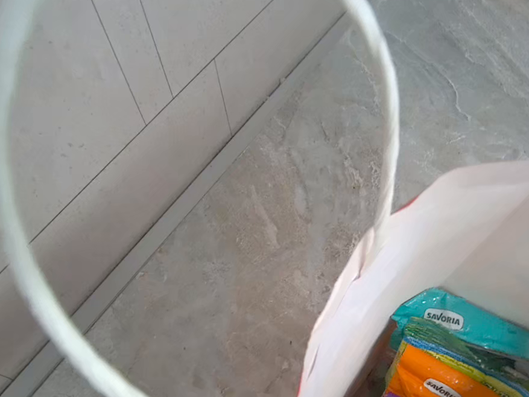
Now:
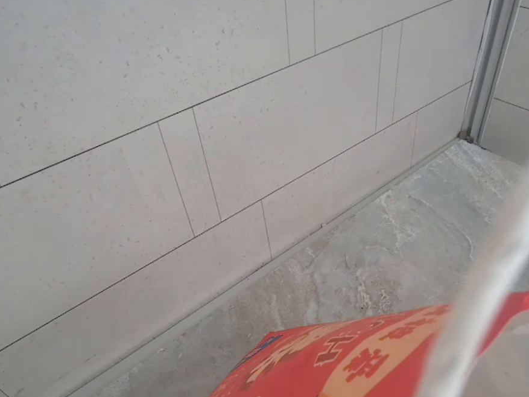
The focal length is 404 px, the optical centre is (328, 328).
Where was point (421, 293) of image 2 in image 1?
[416, 162]
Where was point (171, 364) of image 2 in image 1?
[159, 289]
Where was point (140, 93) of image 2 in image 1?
out of view
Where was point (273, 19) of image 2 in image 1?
out of view
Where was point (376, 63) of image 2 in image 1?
out of view
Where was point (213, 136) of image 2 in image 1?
out of view
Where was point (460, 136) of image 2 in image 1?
out of view
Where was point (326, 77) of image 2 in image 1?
out of view
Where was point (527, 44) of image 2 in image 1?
out of view
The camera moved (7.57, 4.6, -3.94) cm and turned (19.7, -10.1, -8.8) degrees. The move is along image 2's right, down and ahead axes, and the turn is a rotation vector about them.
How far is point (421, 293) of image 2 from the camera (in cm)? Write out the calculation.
Match in image 1: (416, 162)
Lens distortion: small, but non-square pixels can throw off triangulation
Estimated depth ≈ 48.2 cm
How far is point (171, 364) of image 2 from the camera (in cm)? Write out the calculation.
Match in image 1: (159, 289)
Lens distortion: small
Corrected for the turn = (159, 289) rotated by (-19.7, 10.1, 8.8) degrees = (233, 409)
Disparity in x = 233 - 171 = 62 px
Pixels from centre = 233 - 328 = -95 px
Depth = (focal length × move right - pixels from centre × move ahead) / disparity = (404 × 7.57 - (-95) × (-3.94)) / 62 = (3058.28 - 374.3) / 62 = 2683.98 / 62 = 43.3 cm
